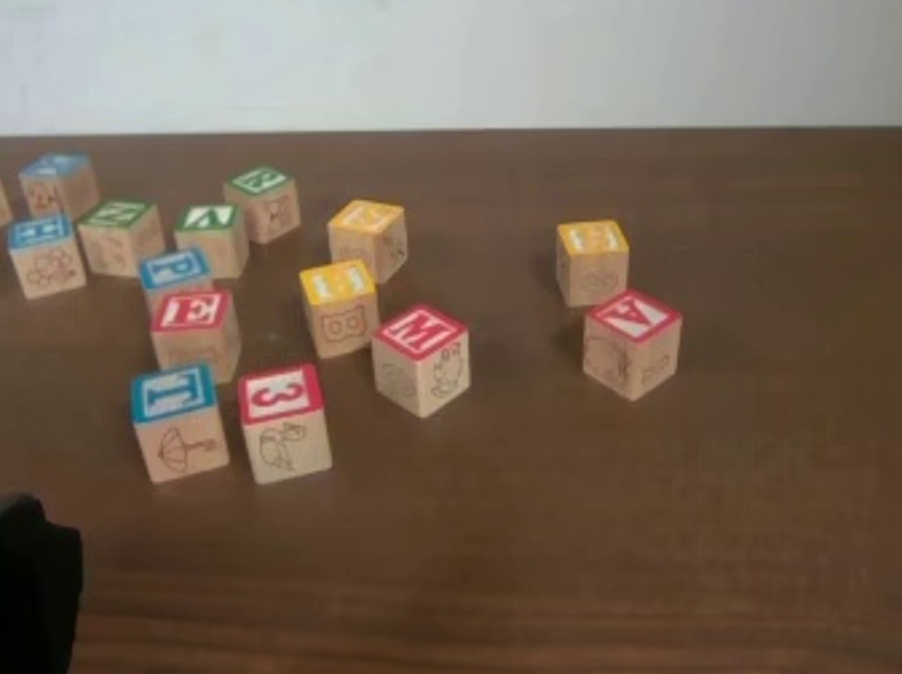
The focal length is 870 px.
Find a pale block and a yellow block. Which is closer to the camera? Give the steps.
Pale block: at (421, 343), depth ≈ 35.9 cm
Yellow block: at (338, 284), depth ≈ 39.9 cm
Depths: 35.9 < 39.9
Closer to the camera: pale block
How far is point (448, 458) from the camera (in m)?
0.343
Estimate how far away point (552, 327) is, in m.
0.417
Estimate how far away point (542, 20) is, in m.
0.589
